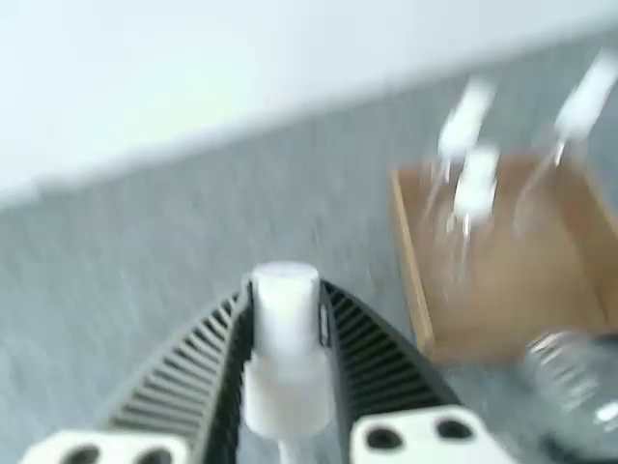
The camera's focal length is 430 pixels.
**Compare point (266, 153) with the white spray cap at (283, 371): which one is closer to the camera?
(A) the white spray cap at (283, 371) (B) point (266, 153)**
A

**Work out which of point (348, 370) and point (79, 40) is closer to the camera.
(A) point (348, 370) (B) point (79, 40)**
A

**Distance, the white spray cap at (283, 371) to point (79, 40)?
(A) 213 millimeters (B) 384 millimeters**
B

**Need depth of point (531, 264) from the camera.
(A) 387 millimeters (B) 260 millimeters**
A

